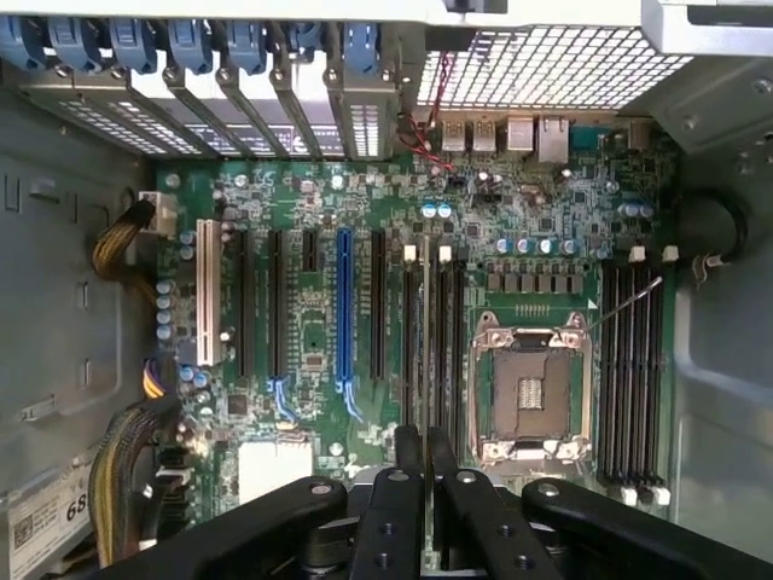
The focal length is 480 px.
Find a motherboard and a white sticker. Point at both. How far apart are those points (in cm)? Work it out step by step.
Motherboard: pixel (344, 301), depth: about 28.4 cm
White sticker: pixel (46, 516), depth: about 20.8 cm
Gap across the image: about 15.8 cm
Depth gap = 28.4 - 20.8 = 7.6 cm
Straight-line distance = sqrt(gap across the image^2 + depth gap^2) = sqrt(15.8^2 + 7.6^2) = 17.5 cm
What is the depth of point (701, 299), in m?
0.28
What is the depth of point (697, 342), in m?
0.28
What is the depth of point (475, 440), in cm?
29.6
